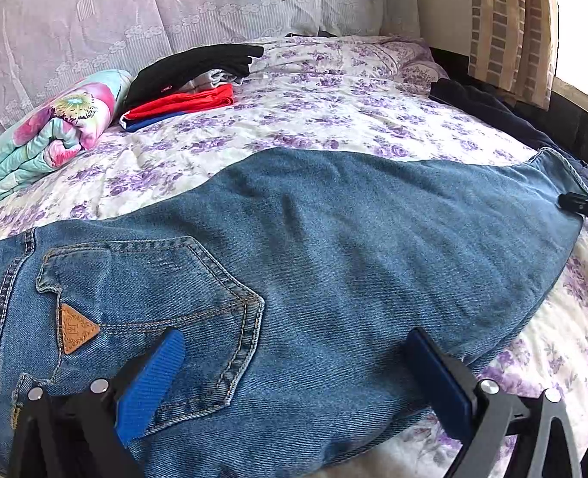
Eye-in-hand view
In the actual world, pixel 398,455 is how far from pixel 264,282 (cm)? Leave out the unit. -> 9.4
please estimate depth for pixel 264,282
(in cm) Leave out the unit. -> 11.8
What is the distance between the camera and pixel 241,157 (cm)? Leave out the unit. -> 25.0
From where this photo was taken, how far away is pixel 343,425 (cm)? Leave out the unit. -> 6.9
which is nearer, pixel 118,187 or pixel 398,455 -> pixel 398,455
In this picture, how far from the camera is pixel 312,300 (cm)? Leave out the unit. -> 11.1
i need the depth for pixel 200,213
(in cm) Leave out the unit. -> 14.4
